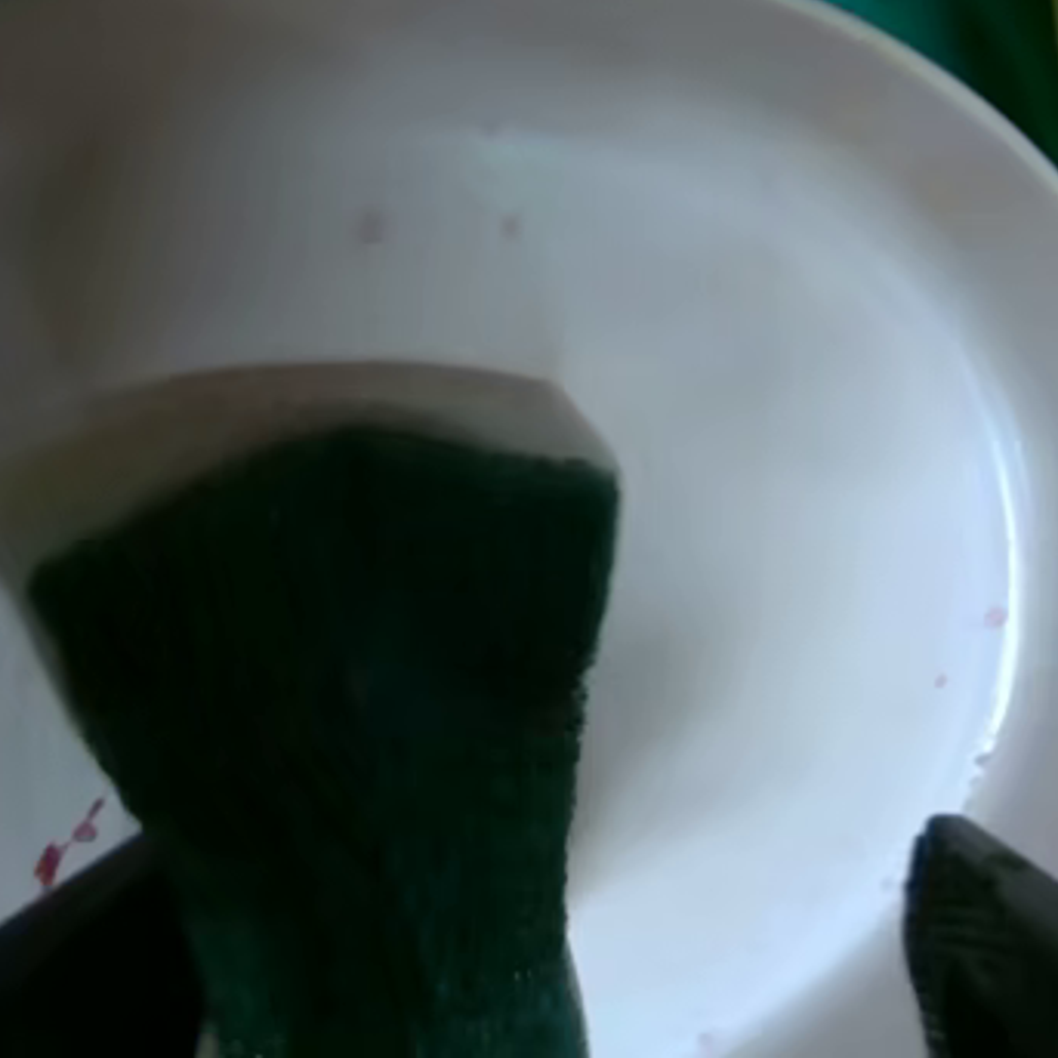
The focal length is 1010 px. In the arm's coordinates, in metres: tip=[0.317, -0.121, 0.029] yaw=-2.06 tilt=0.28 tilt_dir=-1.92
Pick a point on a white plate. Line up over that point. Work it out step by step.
White plate: pixel (575, 168)
Going straight down, the gripper lands at: (558, 860)
Offset right in the image ≈ 0.009 m
Offset up in the image ≈ 0.060 m
Image right, in the arm's axes = (cos(yaw), sin(yaw)) = (cos(-2.06), sin(-2.06)) = (-0.470, -0.883)
Image up, in the arm's axes = (-sin(yaw), cos(yaw)) = (0.883, -0.470)
Move = offset right × image right + offset up × image up = 0.009 × (-0.470, -0.883) + 0.060 × (0.883, -0.470) = (0.049, -0.036) m
Target = tip + move = (0.317, -0.121) + (0.049, -0.036) = (0.366, -0.157) m
Length of the move = √(0.049² + (-0.036)²) = 0.061 m
Lined up before moving (within 0.02 m)? 0.061 ≥ 0.02, so no
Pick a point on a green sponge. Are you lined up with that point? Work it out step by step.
Green sponge: pixel (322, 627)
Going straight down, the gripper lands at: (558, 860)
Offset right in the image ≈ -0.020 m
Offset up in the image ≈ 0.028 m
Image right, in the arm's axes = (cos(yaw), sin(yaw)) = (cos(-2.06), sin(-2.06)) = (-0.470, -0.883)
Image up, in the arm's axes = (-sin(yaw), cos(yaw)) = (0.883, -0.470)
Move = offset right × image right + offset up × image up = -0.020 × (-0.470, -0.883) + 0.028 × (0.883, -0.470) = (0.034, 0.005) m
Target = tip + move = (0.317, -0.121) + (0.034, 0.005) = (0.351, -0.116) m
Length of the move = √(0.034² + 0.005²) = 0.034 m
Lined up (within 0.02 m)? 0.034 ≥ 0.02, so no
